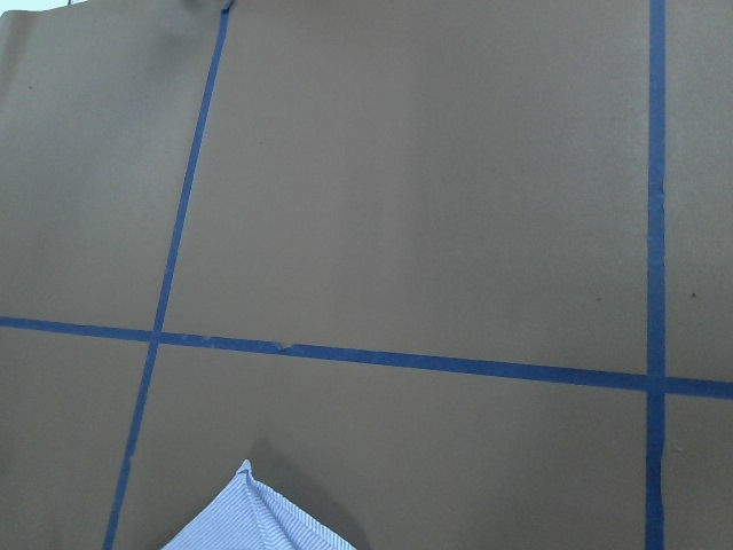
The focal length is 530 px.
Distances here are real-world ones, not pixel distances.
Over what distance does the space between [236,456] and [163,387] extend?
0.308ft

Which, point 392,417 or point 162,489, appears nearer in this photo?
point 392,417

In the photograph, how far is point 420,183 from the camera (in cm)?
41.8

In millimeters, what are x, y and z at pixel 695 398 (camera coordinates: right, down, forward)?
(196, 75, 316)

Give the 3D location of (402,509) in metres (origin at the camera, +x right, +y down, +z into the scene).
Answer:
(0.023, 0.159, 0.356)

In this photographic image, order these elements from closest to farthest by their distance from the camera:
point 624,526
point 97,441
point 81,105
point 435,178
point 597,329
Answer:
point 624,526, point 597,329, point 435,178, point 97,441, point 81,105

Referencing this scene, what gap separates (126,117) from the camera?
1.841ft

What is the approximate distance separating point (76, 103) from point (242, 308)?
35.2 centimetres

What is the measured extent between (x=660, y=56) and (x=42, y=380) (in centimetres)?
59.1

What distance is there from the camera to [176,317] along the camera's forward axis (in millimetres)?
463

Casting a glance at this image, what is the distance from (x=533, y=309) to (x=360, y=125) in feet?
0.701

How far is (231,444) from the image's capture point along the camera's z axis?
413 millimetres

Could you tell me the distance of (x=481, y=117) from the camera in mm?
417

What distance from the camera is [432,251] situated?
399 millimetres

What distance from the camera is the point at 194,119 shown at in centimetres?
52.5

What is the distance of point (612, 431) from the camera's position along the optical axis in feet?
1.070

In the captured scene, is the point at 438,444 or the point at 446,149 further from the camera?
the point at 446,149

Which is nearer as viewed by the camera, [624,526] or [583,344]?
[624,526]

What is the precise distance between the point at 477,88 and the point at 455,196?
9.4 centimetres

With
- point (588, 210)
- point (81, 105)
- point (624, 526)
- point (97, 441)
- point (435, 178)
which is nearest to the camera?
point (624, 526)

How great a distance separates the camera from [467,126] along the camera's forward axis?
16.49 inches

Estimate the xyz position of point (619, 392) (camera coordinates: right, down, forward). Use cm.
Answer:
(15.7, 7.5, 33.1)

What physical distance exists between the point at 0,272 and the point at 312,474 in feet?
1.372
